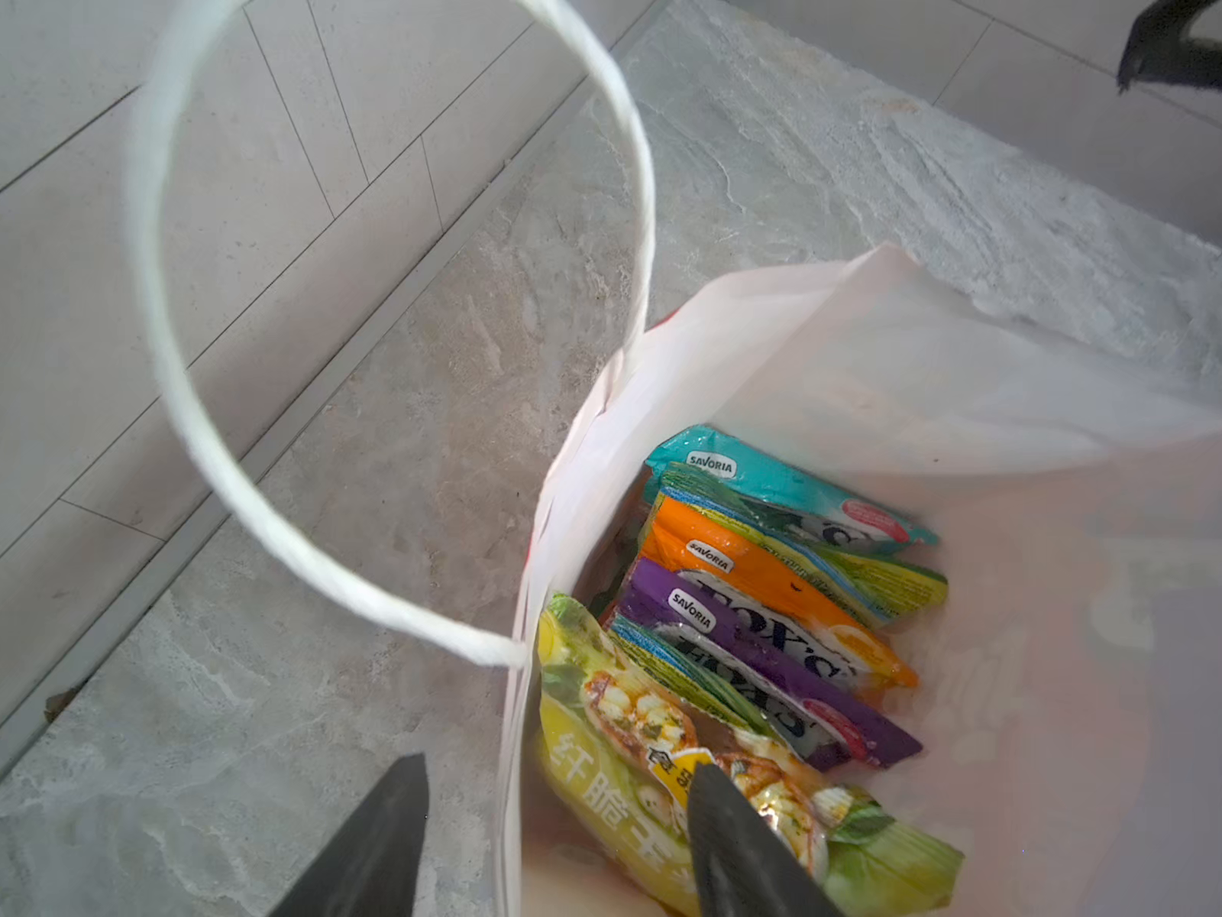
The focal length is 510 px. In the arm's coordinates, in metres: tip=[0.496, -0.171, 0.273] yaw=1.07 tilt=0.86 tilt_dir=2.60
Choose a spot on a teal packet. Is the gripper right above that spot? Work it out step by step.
Teal packet: at (835, 517)
Where the gripper would land: (548, 719)
Error right in the picture ≈ 0.147 m
Error up in the picture ≈ 0.092 m
Picture right, in the arm's axes = (cos(yaw), sin(yaw)) = (cos(1.07), sin(1.07)) = (0.480, 0.877)
Picture up, in the arm's axes = (-sin(yaw), cos(yaw)) = (-0.877, 0.480)
Move = error right × picture right + error up × picture up = 0.147 × (0.480, 0.877) + 0.092 × (-0.877, 0.480) = (-0.010, 0.173) m
Goal = tip + move = (0.496, -0.171) + (-0.010, 0.173) = (0.486, 0.002) m
Distance to move = √((-0.010)² + 0.173²) = 0.173 m
Lined up (within 0.02 m)? 0.173 ≥ 0.02, so no
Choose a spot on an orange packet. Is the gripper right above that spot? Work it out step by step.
Orange packet: at (783, 609)
Where the gripper would land: (548, 719)
Error right in the picture ≈ 0.112 m
Error up in the picture ≈ 0.048 m
Picture right, in the arm's axes = (cos(yaw), sin(yaw)) = (cos(1.07), sin(1.07)) = (0.480, 0.877)
Picture up, in the arm's axes = (-sin(yaw), cos(yaw)) = (-0.877, 0.480)
Move = error right × picture right + error up × picture up = 0.112 × (0.480, 0.877) + 0.048 × (-0.877, 0.480) = (0.012, 0.121) m
Goal = tip + move = (0.496, -0.171) + (0.012, 0.121) = (0.508, -0.050) m
Distance to move = √(0.012² + 0.121²) = 0.122 m
Lined up (within 0.02 m)? 0.122 ≥ 0.02, so no
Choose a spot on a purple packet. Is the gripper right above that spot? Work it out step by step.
Purple packet: at (835, 730)
Where the gripper would land: (548, 719)
Error right in the picture ≈ 0.129 m
Error up in the picture ≈ -0.002 m
Picture right, in the arm's axes = (cos(yaw), sin(yaw)) = (cos(1.07), sin(1.07)) = (0.480, 0.877)
Picture up, in the arm's axes = (-sin(yaw), cos(yaw)) = (-0.877, 0.480)
Move = error right × picture right + error up × picture up = 0.129 × (0.480, 0.877) + (-0.002) × (-0.877, 0.480) = (0.064, 0.112) m
Goal = tip + move = (0.496, -0.171) + (0.064, 0.112) = (0.560, -0.059) m
Distance to move = √(0.064² + 0.112²) = 0.129 m
Lined up (within 0.02 m)? 0.129 ≥ 0.02, so no
